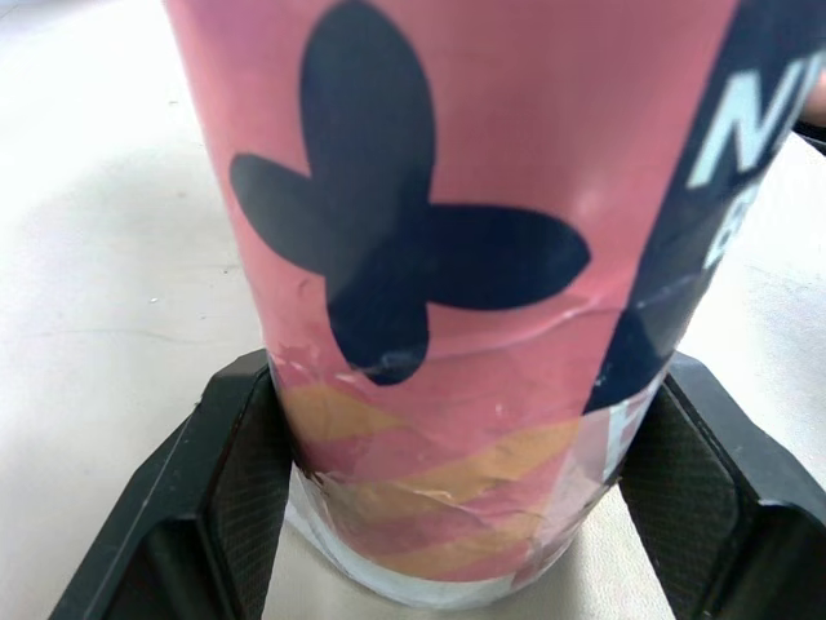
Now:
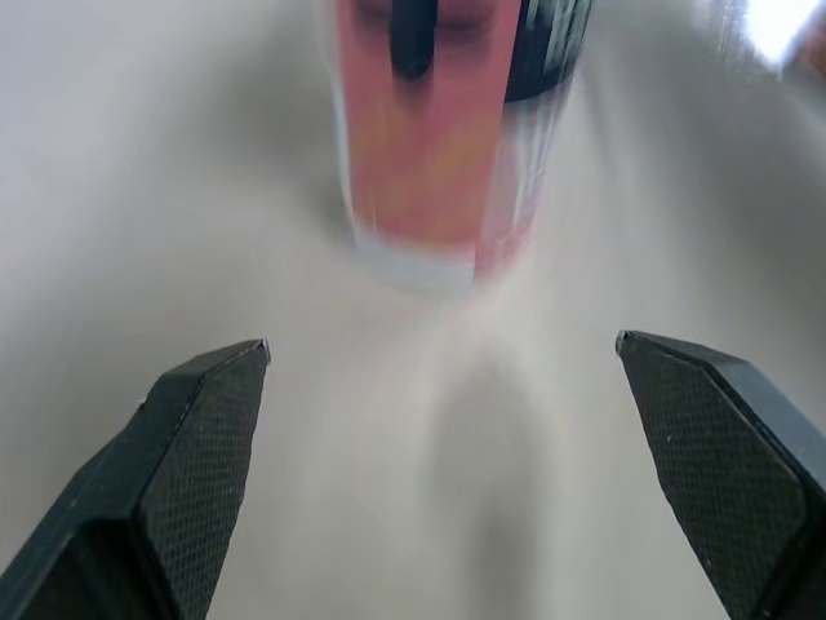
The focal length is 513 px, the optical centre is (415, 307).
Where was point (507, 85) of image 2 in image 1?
moved
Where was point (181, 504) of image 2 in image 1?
on the gripper
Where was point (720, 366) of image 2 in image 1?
on the gripper
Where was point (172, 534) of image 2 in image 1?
on the gripper
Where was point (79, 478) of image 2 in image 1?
on the gripper
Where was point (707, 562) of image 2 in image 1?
on the gripper
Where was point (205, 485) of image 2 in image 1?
on the gripper
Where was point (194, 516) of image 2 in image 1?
on the gripper
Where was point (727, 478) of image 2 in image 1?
on the gripper
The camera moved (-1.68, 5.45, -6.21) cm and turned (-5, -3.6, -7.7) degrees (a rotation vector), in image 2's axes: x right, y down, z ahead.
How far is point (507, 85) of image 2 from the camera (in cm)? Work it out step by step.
In image 1: it moved, so can't triangulate
Depth by eye: about 10.7 cm
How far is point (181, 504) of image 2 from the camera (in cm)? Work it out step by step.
In image 1: it moves with the camera, so can't triangulate
Depth by eye: about 6.4 cm
